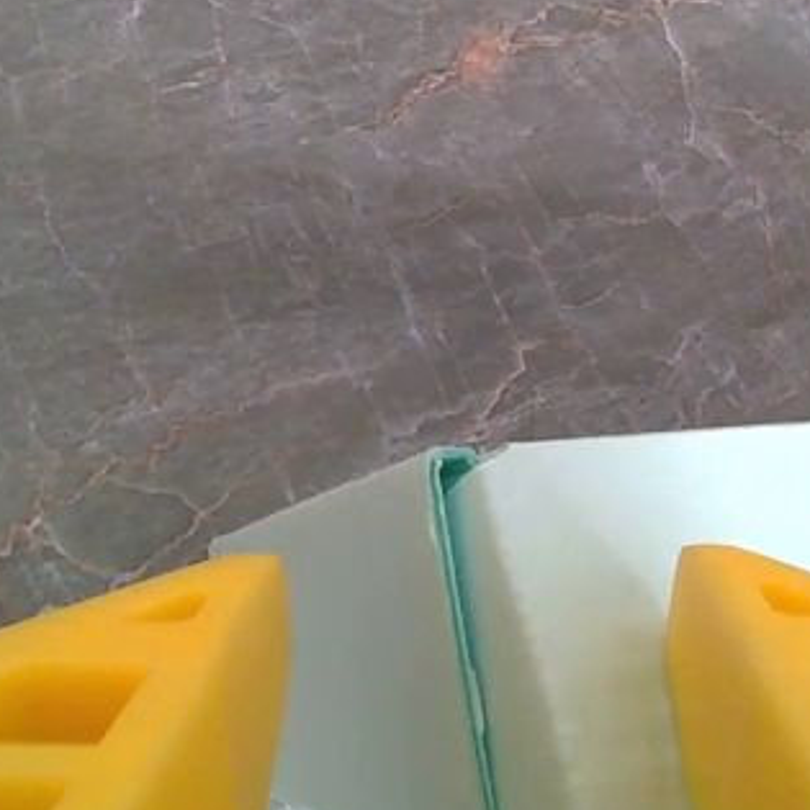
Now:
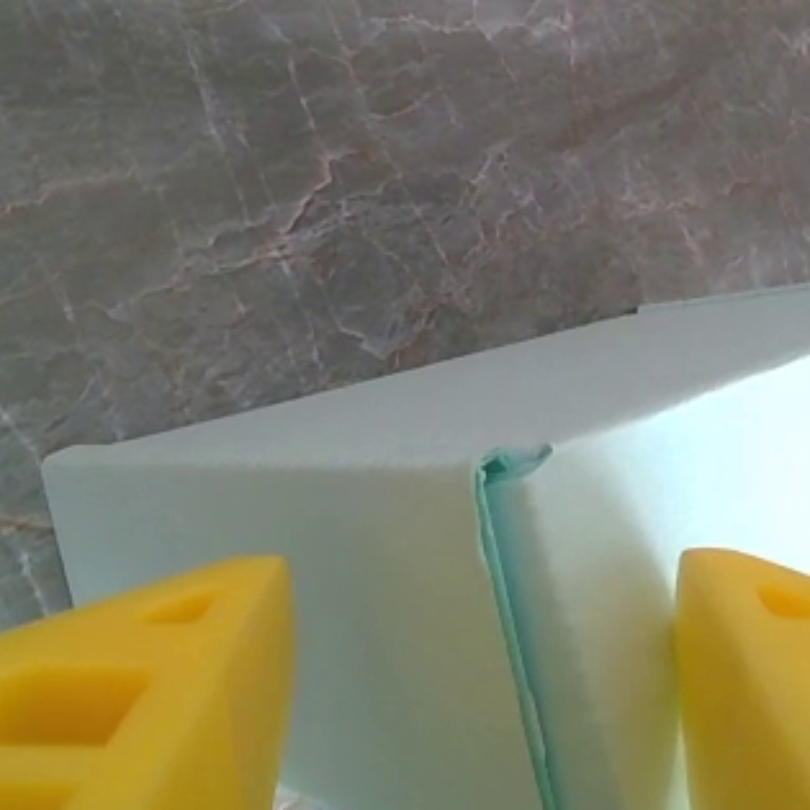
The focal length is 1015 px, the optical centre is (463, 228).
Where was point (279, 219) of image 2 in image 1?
[476, 407]
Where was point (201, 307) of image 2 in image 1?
hidden
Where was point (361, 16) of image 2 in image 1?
[548, 218]
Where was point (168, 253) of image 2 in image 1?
[375, 441]
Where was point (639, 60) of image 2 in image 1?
out of view
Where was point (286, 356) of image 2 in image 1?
hidden
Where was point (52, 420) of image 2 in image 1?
hidden
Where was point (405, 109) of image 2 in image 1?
[595, 298]
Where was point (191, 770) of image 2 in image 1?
on the gripper
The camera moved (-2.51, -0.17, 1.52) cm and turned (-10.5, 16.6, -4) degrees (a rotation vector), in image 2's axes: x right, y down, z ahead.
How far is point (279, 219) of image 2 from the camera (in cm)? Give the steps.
Same point in image 1: (476, 407)
Lens distortion: small
Without the rotation = (476, 407) rotated by (10.5, -16.6, 4) degrees = (170, 211)
Disparity in x = 170 - 279 = -109 px
Pixels from centre = 170 - 463 = -293 px
Depth = (focal length × move right - pixels from centre × move ahead) / disparity = (1015 × (-2.51) - (-293) × 1.52) / (-109) = (-2547.65 - (-445.36)) / (-109) = -2102.29 / (-109) = 19.3 cm
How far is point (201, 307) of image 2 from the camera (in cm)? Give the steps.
Same point in image 1: hidden, so can't triangulate
Depth ≈ 18.1 cm
